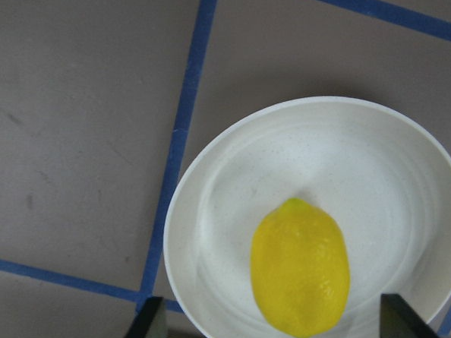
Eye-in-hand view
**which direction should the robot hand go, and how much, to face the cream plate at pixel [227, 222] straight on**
Move 25 mm to the left and 17 mm up to align with the cream plate.

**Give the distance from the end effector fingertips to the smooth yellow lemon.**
About 38 mm.

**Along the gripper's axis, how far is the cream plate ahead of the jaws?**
91 mm along the approach axis.

